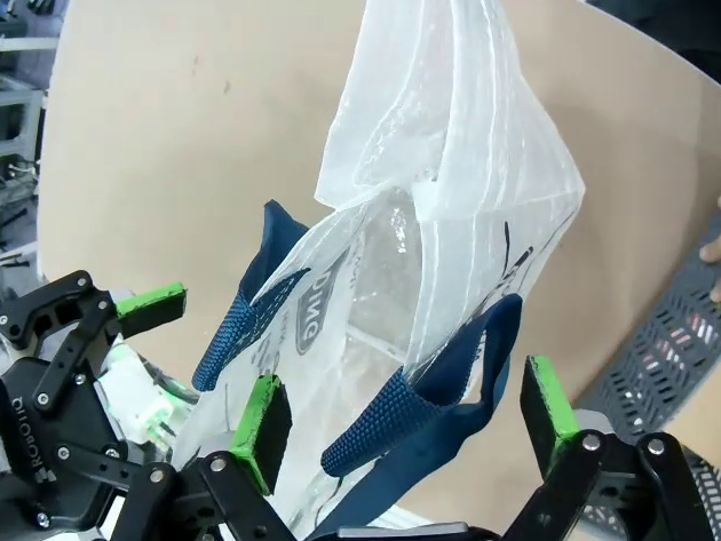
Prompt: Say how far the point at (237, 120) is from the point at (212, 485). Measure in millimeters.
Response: 416mm.

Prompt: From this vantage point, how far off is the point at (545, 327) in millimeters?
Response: 359mm.

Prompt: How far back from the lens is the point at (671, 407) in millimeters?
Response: 233mm.

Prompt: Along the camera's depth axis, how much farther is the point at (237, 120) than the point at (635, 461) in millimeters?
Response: 342mm.

